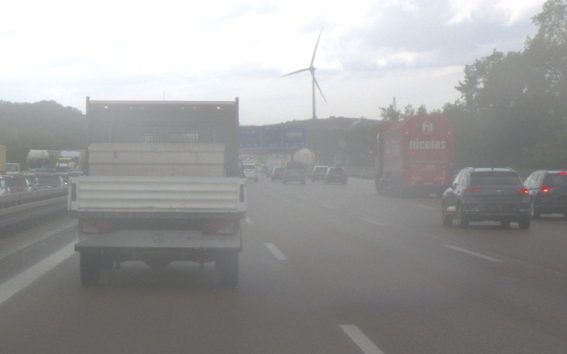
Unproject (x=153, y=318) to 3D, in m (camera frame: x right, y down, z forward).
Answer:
(-1.29, 1.39, 17.13)

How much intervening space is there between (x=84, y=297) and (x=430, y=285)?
18.0ft

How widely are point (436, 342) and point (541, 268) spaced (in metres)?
11.7

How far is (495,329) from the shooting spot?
16454mm

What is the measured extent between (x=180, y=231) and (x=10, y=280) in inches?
108

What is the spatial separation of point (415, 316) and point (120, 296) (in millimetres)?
3734

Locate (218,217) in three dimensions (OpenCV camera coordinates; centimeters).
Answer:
(-70, 43, 1868)

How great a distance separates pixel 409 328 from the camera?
16.4 meters

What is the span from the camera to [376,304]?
19.5 metres

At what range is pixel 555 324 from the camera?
17.1 m

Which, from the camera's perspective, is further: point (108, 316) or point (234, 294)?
point (234, 294)

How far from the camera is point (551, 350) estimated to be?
14.7m

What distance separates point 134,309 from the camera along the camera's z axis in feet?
59.9

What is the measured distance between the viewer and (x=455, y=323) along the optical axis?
1711cm

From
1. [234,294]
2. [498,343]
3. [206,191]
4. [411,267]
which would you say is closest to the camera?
[498,343]

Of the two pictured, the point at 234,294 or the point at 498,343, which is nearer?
the point at 498,343

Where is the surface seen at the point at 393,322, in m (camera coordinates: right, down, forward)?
(1.08, 1.42, 17.07)

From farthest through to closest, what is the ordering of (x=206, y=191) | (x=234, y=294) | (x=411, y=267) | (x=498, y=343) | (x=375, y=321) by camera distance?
(x=411, y=267)
(x=234, y=294)
(x=206, y=191)
(x=375, y=321)
(x=498, y=343)

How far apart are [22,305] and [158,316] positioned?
1.91m

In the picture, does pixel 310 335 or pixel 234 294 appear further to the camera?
pixel 234 294

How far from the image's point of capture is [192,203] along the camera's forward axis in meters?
18.7

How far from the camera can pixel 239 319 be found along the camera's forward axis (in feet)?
57.0

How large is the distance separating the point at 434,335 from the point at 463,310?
306cm
